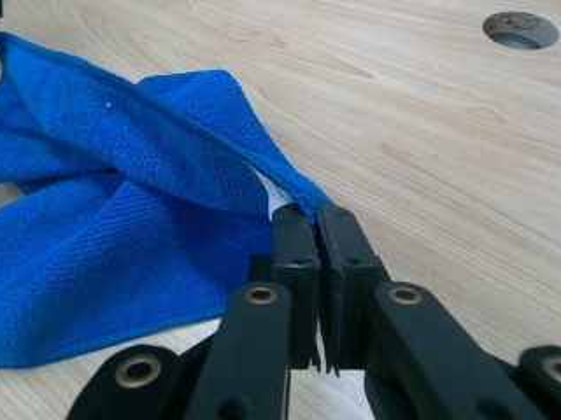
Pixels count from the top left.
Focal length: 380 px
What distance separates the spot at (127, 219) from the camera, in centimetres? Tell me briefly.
The camera depth at the spot at (127, 219) is 16.0 cm.
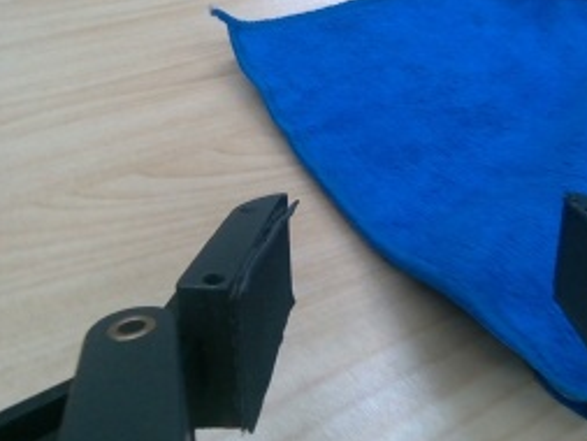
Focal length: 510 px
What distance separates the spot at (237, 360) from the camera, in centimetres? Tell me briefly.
The camera depth at the spot at (237, 360) is 7.5 cm.
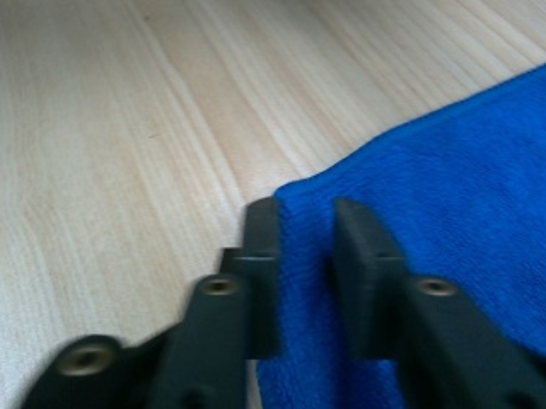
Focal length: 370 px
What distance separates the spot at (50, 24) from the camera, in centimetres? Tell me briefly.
The camera depth at the spot at (50, 24) is 16.3 cm.
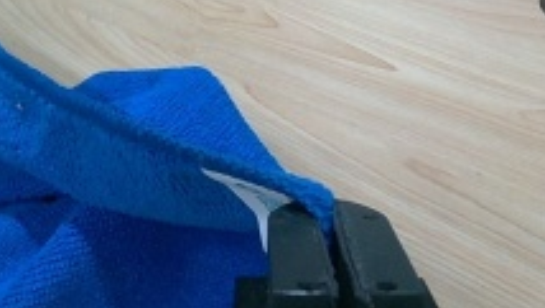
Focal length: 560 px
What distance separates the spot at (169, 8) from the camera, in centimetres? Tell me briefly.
The camera depth at the spot at (169, 8) is 33.4 cm.
